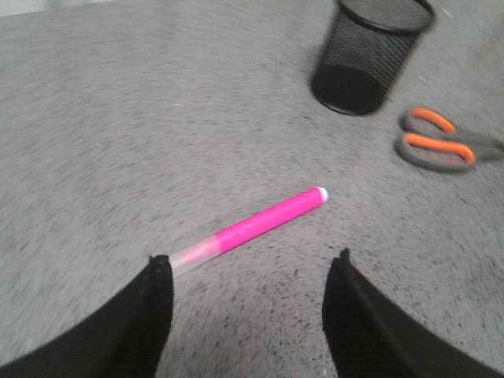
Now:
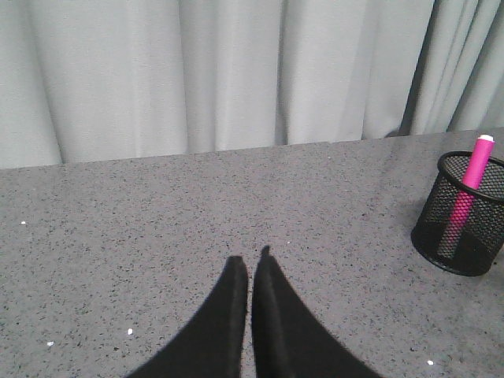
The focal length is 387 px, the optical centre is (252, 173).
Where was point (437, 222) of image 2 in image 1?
[334, 63]
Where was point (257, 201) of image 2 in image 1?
[140, 62]
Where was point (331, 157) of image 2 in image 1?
[229, 1]
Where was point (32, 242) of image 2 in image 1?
out of view
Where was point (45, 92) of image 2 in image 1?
out of view
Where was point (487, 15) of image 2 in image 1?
out of view
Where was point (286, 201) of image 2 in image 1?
[175, 59]
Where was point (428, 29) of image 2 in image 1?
out of view
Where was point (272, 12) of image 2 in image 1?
out of view
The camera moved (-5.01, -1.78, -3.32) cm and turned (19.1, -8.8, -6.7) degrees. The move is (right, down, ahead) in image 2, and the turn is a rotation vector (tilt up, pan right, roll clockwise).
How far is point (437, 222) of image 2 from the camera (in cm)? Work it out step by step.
In image 1: (334, 63)
Lens distortion: small
With the camera's turn undone = (334, 63) rotated by (-19.1, 8.8, 6.7) degrees = (400, 207)
Parallax in x = 400 - 437 = -37 px
Pixels from centre = 400 - 252 = 148 px
Depth = (focal length * move right - pixels from centre * move ahead) / parallax = (387 * (-5.01) - 148 * (-3.32)) / (-37) = (-1938.87 - (-491.36)) / (-37) = -1447.51 / (-37) = 39.1 cm
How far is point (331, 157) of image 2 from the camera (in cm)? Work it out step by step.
In image 1: (229, 1)
Lens distortion: small
With the camera's turn undone = (229, 1) rotated by (-19.1, 8.8, 6.7) degrees = (300, 141)
Parallax in x = 300 - 331 = -31 px
Pixels from centre = 300 - 252 = 48 px
Depth = (focal length * move right - pixels from centre * move ahead) / parallax = (387 * (-5.01) - 48 * (-3.32)) / (-31) = (-1938.87 - (-159.36)) / (-31) = -1779.51 / (-31) = 57.4 cm
